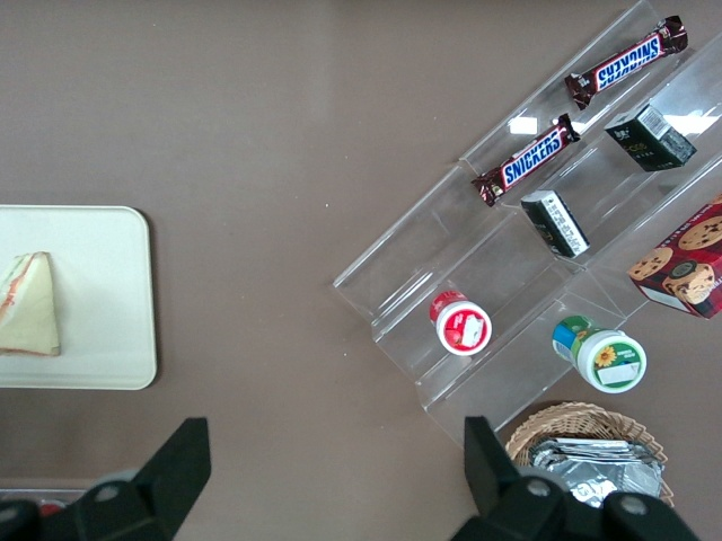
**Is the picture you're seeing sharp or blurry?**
Mostly sharp

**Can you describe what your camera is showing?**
A brown surface holds a pale plate with a wedge-shaped sandwich, a clear stepped rack with chocolate bars, small dark boxes and tubs, a red cookie box, and a wicker basket with a foil packet, with black gripper parts at the bottom edge.

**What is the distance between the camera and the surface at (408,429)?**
The camera is 63.5 cm from the surface at (408,429).

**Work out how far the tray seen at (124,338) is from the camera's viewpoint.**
I'd estimate 62.5 cm.

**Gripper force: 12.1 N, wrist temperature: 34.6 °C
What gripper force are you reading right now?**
12.1 N

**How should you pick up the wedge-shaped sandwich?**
Grip it gently so the soft bread isn't squashed.

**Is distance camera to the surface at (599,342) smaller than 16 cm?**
no

